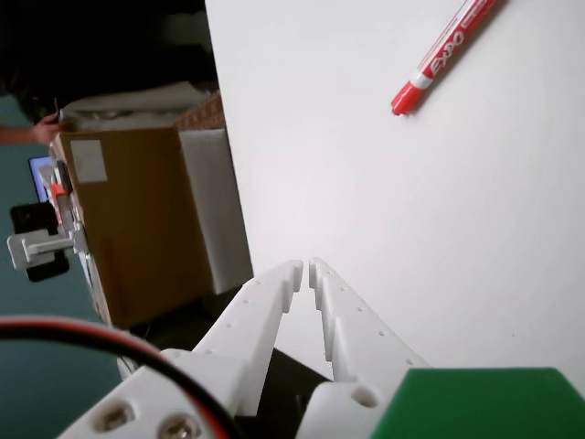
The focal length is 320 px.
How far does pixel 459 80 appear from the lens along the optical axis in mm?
238

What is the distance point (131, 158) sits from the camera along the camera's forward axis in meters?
0.742

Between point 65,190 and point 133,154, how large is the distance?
18.2 cm

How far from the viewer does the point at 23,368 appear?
284.3 centimetres

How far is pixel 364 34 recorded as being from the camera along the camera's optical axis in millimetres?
285

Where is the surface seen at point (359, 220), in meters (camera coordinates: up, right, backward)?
(0.003, 0.079, -0.365)

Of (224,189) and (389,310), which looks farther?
(224,189)

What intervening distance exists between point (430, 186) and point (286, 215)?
0.799ft

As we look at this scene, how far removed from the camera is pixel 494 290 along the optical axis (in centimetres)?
25.9

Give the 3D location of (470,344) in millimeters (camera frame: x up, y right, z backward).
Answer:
(-111, 164, -292)

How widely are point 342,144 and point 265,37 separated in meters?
0.164

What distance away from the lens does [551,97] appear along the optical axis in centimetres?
20.0

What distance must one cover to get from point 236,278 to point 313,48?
0.685 meters

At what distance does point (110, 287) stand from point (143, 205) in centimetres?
20.3

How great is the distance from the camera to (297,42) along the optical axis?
34.5cm

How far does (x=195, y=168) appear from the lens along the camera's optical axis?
0.820m

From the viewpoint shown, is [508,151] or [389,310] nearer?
[508,151]

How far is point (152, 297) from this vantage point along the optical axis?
2.605ft

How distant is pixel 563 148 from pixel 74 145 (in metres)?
0.799

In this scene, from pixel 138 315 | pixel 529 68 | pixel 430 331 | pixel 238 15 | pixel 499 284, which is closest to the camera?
pixel 529 68

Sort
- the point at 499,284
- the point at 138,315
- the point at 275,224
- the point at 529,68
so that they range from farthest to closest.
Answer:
the point at 138,315 → the point at 275,224 → the point at 499,284 → the point at 529,68

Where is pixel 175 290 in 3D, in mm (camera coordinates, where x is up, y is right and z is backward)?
(-174, -301, -827)

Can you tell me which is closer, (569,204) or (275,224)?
(569,204)
